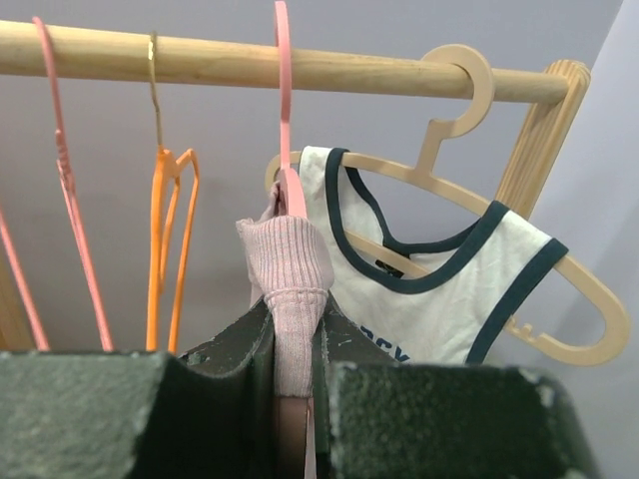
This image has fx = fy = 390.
Question: Give the depth of the surface at (264, 113) relative to the camera. Use inches.
Answer: 20.4 inches.

Question: How far away from the viewer does the wooden rail at (200, 60) sit? Use inches.
Answer: 9.9 inches.

Question: closest to cam between the surface at (588, 56) and the surface at (414, 26)?
Answer: The surface at (414, 26).

Question: closer one? the surface at (61, 226) / the surface at (59, 347)
Answer: The surface at (61, 226).

